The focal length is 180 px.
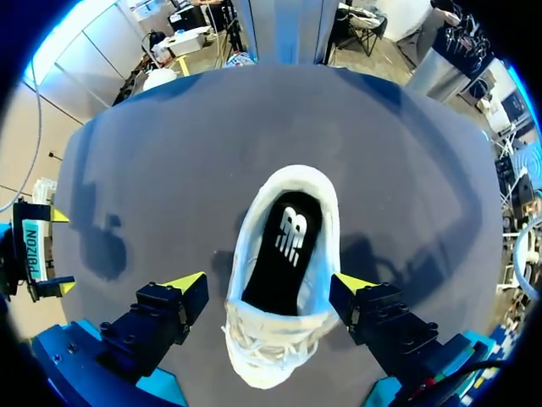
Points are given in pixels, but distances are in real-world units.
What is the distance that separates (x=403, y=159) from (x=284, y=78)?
25.9cm

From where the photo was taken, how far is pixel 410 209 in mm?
223

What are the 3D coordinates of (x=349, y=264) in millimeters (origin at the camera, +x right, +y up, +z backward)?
(109, -78, -219)

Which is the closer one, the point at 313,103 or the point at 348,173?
the point at 348,173

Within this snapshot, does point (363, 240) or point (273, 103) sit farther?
point (273, 103)

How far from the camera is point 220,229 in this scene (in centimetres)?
23.8

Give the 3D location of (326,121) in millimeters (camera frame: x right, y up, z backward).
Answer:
(90, 137, -252)

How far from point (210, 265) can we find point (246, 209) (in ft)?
0.31

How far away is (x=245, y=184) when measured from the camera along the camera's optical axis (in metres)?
0.24

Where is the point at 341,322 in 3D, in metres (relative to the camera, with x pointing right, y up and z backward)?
(0.105, -0.168, -0.207)

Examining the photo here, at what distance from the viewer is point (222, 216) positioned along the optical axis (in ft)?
0.79

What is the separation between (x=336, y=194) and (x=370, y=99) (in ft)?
0.70

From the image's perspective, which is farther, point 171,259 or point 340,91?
point 340,91

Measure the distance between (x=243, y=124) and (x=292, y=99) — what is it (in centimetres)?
9.5

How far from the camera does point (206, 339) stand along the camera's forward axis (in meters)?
0.21

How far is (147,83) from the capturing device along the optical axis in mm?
1041

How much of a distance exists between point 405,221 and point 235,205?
10.23 inches

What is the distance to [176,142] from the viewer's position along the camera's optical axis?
26.5 cm

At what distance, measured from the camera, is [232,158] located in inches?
9.92

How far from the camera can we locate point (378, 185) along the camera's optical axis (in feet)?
0.76

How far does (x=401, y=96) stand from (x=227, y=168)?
400 mm
